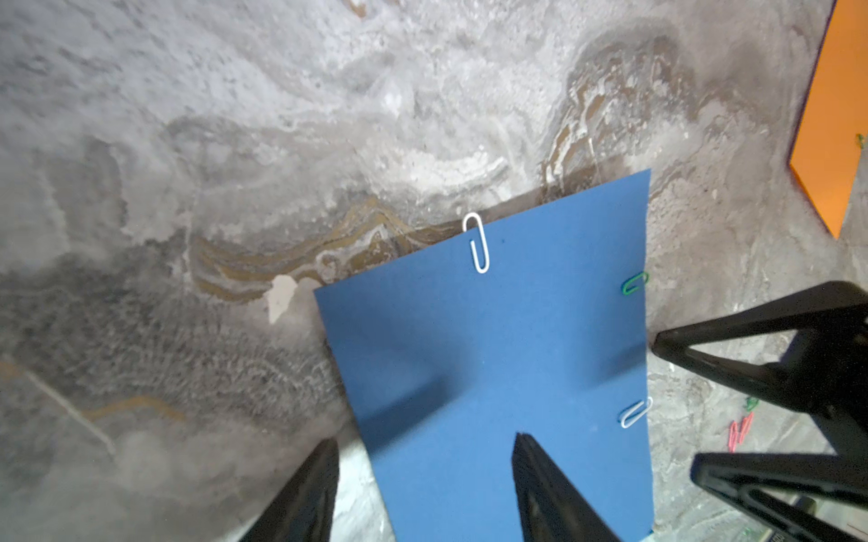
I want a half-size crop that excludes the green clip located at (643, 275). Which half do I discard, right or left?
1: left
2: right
2

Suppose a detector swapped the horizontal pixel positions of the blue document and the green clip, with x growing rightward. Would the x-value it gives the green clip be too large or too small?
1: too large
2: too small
2

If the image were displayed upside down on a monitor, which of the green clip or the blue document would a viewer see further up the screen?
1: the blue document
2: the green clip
1

